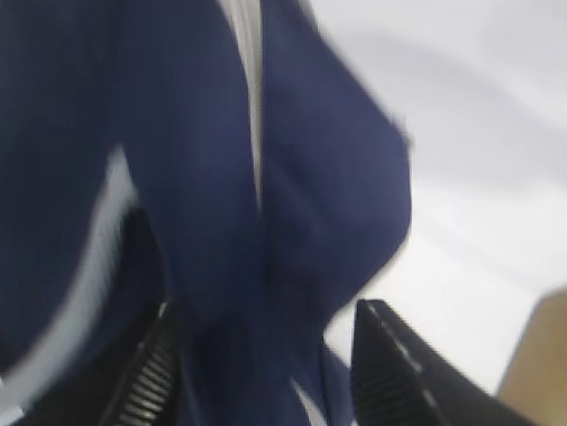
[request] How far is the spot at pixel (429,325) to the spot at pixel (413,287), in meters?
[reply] 0.026 meters
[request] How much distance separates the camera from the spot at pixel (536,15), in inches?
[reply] 21.6 inches
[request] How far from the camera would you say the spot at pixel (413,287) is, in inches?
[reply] 14.9 inches
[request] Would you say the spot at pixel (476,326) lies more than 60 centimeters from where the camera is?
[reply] nope
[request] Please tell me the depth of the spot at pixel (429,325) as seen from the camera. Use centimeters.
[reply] 36.7 centimeters
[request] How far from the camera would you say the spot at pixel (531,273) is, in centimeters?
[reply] 40.2 centimeters
